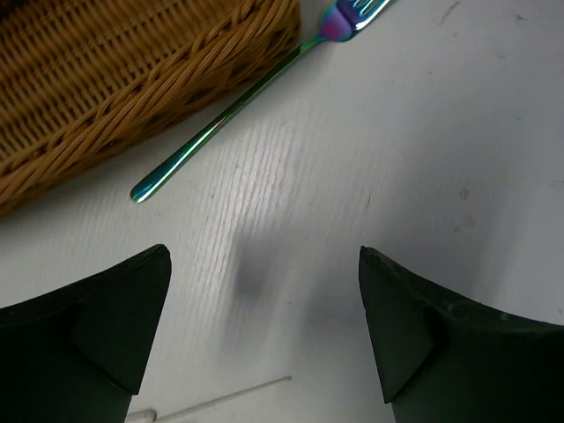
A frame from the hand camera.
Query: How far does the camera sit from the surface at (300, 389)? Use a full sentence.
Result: The scene depth at the surface at (300, 389) is 208 mm.
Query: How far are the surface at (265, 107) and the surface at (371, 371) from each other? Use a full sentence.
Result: In the real scene, the surface at (265, 107) and the surface at (371, 371) are separated by 168 mm, point to point.
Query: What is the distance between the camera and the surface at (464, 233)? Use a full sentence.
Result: The camera is separated from the surface at (464, 233) by 193 mm.
